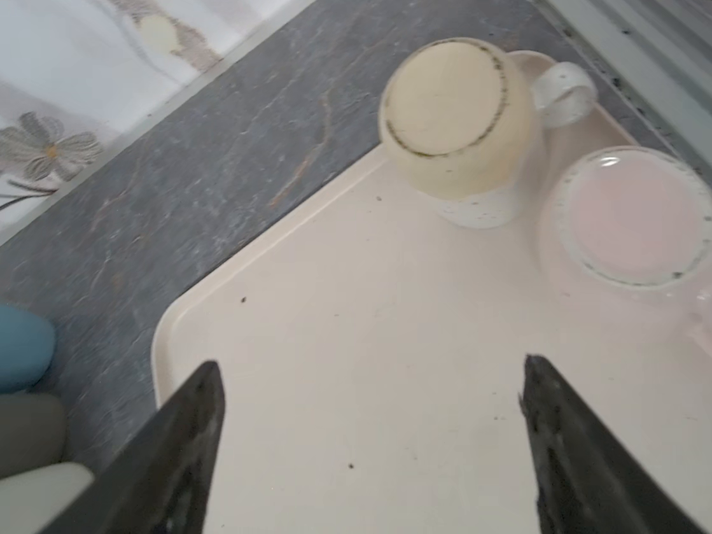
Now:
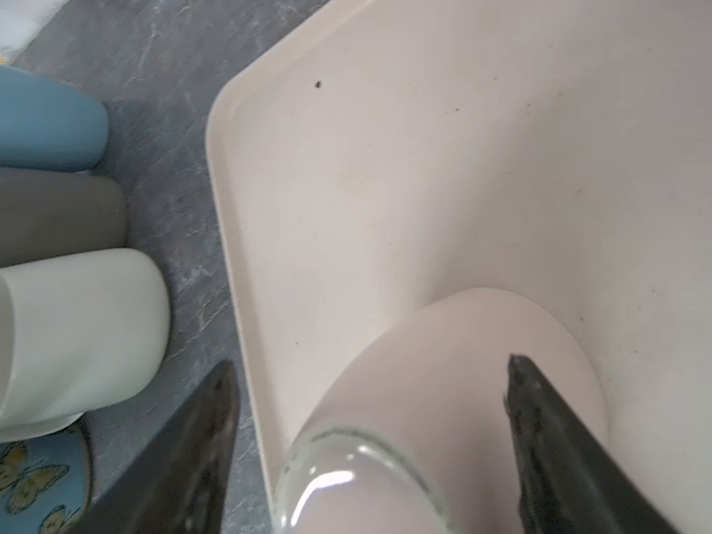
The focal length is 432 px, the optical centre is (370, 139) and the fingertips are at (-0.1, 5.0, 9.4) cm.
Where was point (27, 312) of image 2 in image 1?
out of view
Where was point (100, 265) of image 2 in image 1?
[44, 482]
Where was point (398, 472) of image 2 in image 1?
out of view
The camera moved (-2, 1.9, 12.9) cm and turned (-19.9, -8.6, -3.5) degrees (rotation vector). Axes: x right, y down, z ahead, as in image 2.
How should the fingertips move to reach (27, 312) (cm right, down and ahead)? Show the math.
In image 1: out of view, so can't triangulate
Depth by eye ≈ 23.3 cm
Right of the camera ≈ -18.6 cm
Down from the camera ≈ 8.8 cm
From the fingertips = (right, down, depth) - fingertips = (-18.6, 8.8, 23.3) - (-0.1, 5.0, 9.4) = (-18.5, 3.8, 13.9) cm
Would closing now pinch that exact spot? no
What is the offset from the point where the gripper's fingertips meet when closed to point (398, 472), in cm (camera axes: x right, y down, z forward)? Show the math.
In image 1: out of view, so can't triangulate
Depth by eye ≈ 9.0 cm
Right of the camera ≈ 0.6 cm
Down from the camera ≈ 6.5 cm
From the fingertips = (right, down, depth) - fingertips = (0.6, 6.5, 9.0) - (-0.1, 5.0, 9.4) = (0.7, 1.5, -0.4) cm
Would closing now pinch that exact spot? maybe
